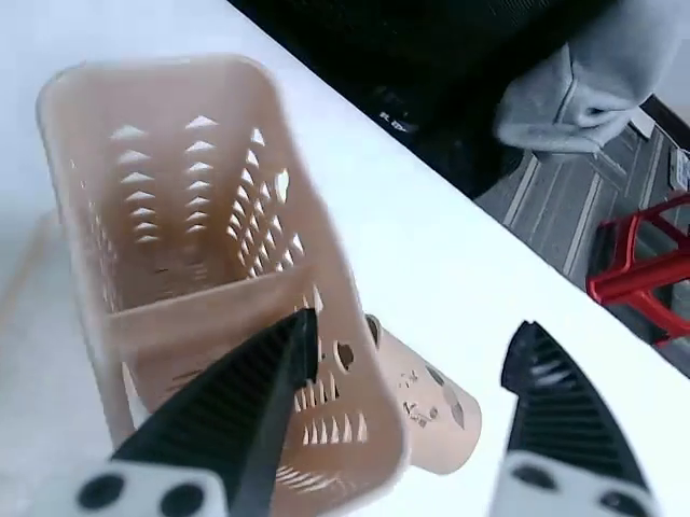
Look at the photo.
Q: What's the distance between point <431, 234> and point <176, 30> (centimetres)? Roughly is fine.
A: 25 cm.
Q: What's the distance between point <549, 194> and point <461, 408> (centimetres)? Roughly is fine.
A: 136 cm.
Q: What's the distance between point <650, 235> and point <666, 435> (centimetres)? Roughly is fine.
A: 139 cm.
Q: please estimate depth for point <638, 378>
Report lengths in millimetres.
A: 404 mm.
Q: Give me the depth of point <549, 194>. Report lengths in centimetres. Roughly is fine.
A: 151 cm.
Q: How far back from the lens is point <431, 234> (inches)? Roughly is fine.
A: 15 in.
